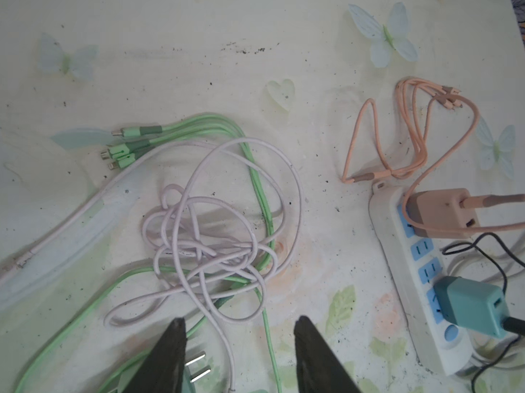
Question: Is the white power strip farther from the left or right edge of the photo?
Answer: left

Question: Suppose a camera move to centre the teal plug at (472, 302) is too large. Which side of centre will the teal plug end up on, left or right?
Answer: left

